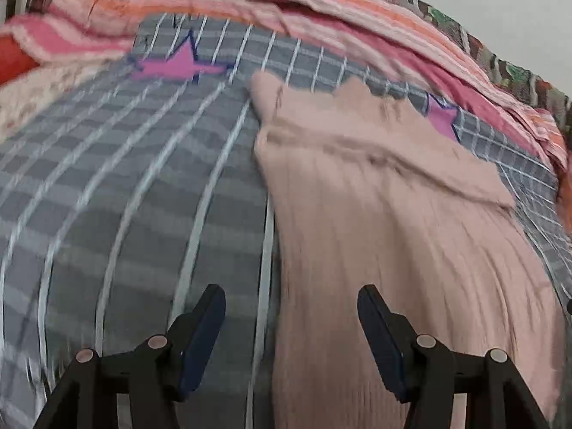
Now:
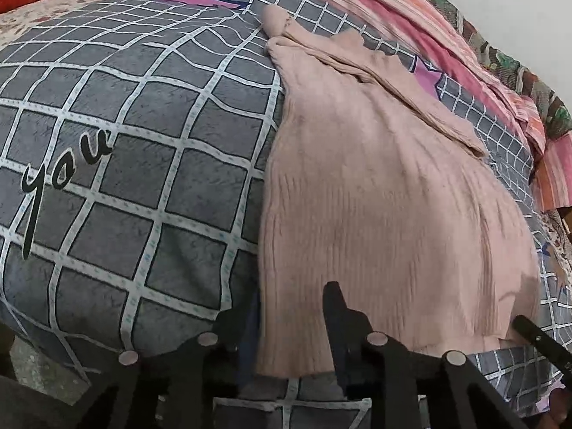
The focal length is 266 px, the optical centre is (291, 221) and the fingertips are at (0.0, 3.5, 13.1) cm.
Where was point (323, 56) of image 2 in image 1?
[325, 142]
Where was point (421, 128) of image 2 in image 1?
[443, 213]
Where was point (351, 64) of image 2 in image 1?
[360, 144]
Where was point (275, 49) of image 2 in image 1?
[265, 155]
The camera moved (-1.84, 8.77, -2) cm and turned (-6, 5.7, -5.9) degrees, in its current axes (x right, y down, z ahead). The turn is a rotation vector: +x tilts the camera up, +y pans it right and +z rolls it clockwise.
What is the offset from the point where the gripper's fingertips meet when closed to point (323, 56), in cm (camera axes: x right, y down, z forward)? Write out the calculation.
In image 1: (325, 142)
Lens distortion: too large to triangulate
Depth by eye ≈ 25.4 cm
Right of the camera ≈ 3.6 cm
Down from the camera ≈ -18.4 cm
Offset = (right, down, depth) - fingertips = (3.6, -18.4, 25.4) - (0.0, 3.5, 13.1) = (3.6, -21.9, 12.3) cm
Would closing now pinch that exact spot? no
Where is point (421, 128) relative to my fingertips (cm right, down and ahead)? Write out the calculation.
In image 1: (443, 213)
Lens distortion: too large to triangulate
Depth by eye ≈ 24.2 cm
Right of the camera ≈ 13.6 cm
Down from the camera ≈ -9.7 cm
Offset = (right, down, depth) - fingertips = (13.6, -9.7, 24.2) - (0.0, 3.5, 13.1) = (13.6, -13.2, 11.1) cm
Would closing now pinch that exact spot? no
